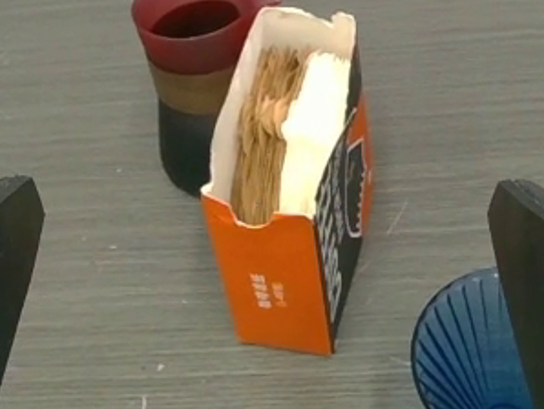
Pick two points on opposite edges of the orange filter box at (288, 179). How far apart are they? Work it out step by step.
Physical span ≈ 17.7 cm
Edges: (261, 343), (316, 17)
Apparent span = √((316 − 261)² + (343 − 17)²) = 331 px
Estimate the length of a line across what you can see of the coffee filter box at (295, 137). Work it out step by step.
Physical span ≈ 17.7 cm
Edges: (261, 343), (316, 17)
Apparent span = √((316 − 261)² + (343 − 17)²) = 331 px
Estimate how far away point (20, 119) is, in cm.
59.0
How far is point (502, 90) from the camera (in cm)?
55.5
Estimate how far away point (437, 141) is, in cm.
52.7
